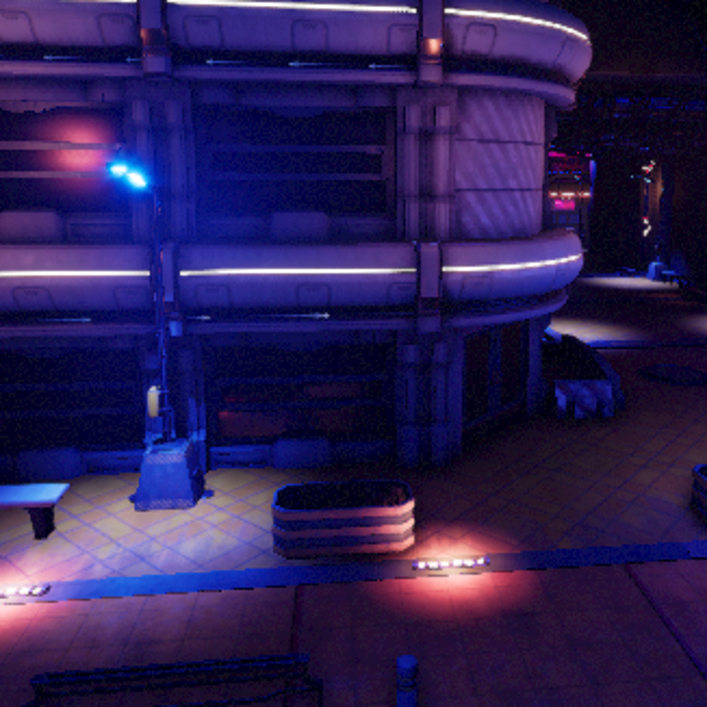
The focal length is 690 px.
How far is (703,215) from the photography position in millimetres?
35273

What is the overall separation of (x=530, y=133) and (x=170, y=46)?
735 centimetres

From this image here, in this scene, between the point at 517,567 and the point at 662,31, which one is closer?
the point at 517,567

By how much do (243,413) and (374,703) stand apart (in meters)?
7.49

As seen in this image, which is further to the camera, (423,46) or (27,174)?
(27,174)

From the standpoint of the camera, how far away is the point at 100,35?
39.3 feet

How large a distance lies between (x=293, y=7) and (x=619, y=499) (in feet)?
35.2

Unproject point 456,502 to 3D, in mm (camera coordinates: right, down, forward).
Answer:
(1990, 2689, 13127)

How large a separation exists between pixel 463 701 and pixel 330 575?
10.2ft

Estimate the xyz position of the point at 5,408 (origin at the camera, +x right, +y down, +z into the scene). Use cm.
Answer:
(-679, 98, 1482)

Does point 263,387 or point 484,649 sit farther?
point 263,387

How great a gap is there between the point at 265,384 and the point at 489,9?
858 centimetres

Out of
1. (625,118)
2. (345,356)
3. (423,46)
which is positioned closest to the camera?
(423,46)

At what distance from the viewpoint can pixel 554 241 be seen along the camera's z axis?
46.5 ft

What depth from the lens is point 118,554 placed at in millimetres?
11936

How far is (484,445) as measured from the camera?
15.7 meters

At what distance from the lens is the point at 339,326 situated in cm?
1354

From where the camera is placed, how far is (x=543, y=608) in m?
9.94

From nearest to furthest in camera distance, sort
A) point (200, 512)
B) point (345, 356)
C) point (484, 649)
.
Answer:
point (484, 649) → point (200, 512) → point (345, 356)

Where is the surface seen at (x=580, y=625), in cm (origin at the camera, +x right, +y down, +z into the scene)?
(311, 362, 954)

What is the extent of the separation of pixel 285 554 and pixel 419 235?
632cm

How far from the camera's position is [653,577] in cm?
1048

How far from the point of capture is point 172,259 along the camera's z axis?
12.7 meters
